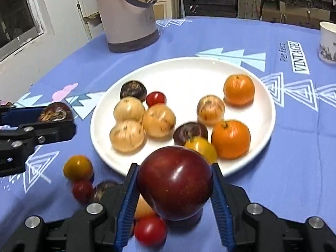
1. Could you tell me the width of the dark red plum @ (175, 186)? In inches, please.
1.6 in
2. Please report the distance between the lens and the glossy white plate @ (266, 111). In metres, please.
0.264 m
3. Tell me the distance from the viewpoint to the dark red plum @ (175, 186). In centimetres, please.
9.9 cm
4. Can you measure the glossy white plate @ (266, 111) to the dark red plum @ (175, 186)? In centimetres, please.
21.0 cm
